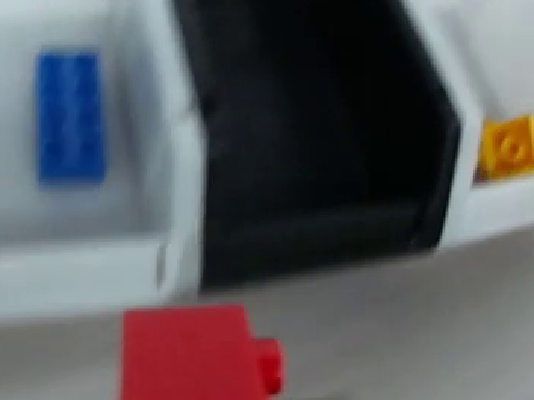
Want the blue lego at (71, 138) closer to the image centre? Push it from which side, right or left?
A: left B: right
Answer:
A: left
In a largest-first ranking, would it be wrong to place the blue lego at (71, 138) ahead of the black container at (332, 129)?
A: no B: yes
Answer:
B: yes
